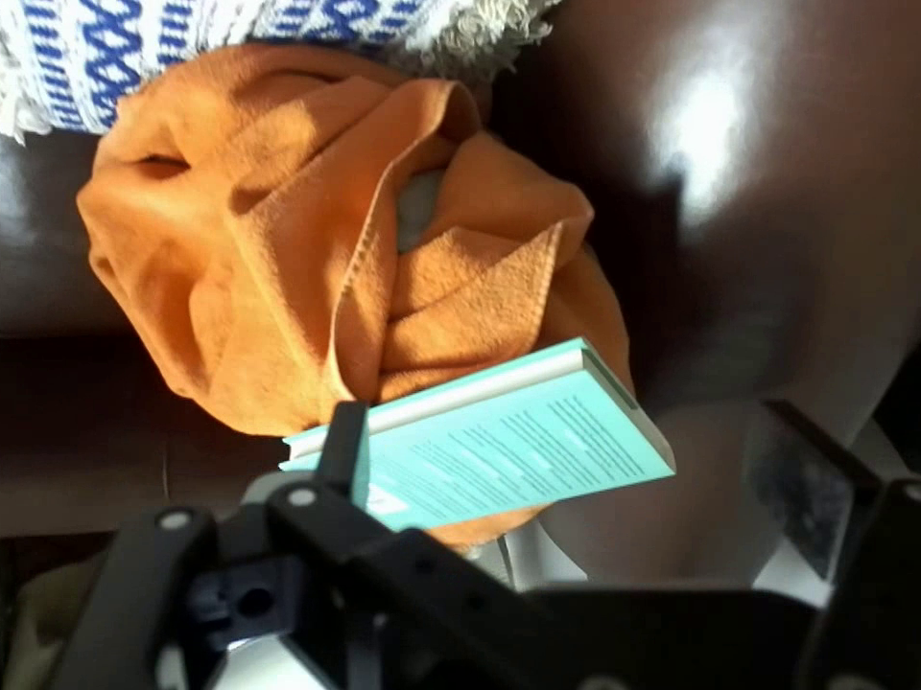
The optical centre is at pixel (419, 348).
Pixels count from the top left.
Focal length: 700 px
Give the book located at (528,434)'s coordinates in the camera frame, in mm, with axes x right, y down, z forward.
[69, 56, 454]

